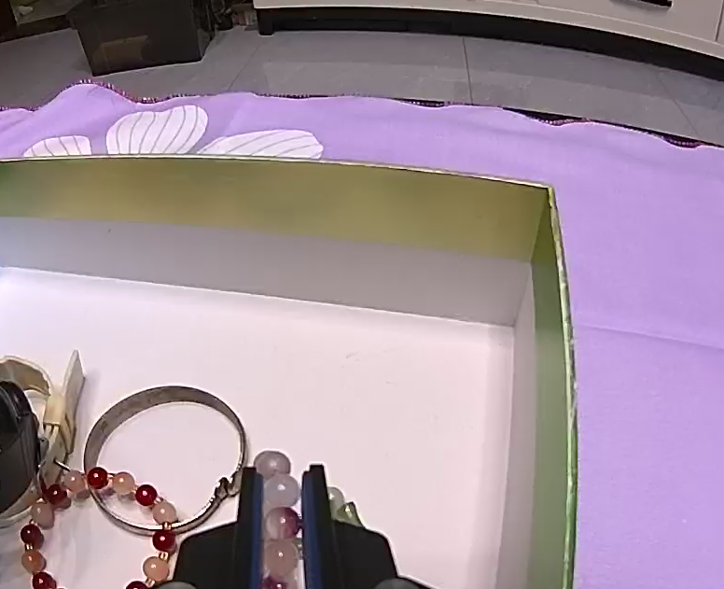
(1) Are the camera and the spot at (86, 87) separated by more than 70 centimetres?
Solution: no
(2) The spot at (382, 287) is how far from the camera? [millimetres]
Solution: The spot at (382, 287) sits about 237 millimetres away.
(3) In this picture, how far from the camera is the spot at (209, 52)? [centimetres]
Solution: Looks like 161.8 centimetres.
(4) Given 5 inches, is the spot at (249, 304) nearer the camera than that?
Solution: no
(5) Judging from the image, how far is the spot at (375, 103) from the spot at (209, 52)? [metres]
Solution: That's roughly 1.448 metres.
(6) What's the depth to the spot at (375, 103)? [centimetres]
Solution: Looks like 39.2 centimetres.
